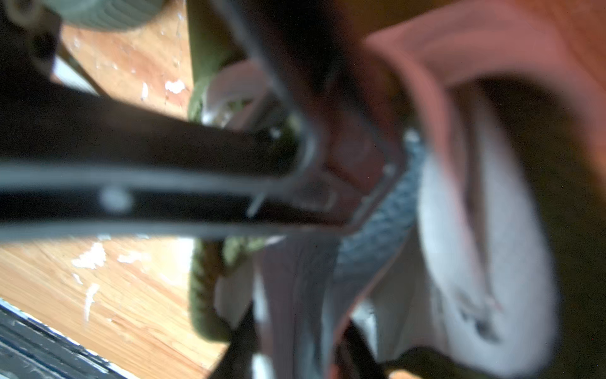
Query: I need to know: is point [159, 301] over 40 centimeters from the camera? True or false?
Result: false
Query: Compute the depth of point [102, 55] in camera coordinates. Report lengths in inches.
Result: 4.8 inches
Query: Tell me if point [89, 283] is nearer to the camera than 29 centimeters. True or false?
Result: true
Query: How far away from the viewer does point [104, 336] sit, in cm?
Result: 20.6 centimeters
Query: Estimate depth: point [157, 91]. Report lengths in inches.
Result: 5.0 inches
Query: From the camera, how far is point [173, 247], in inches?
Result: 6.3 inches
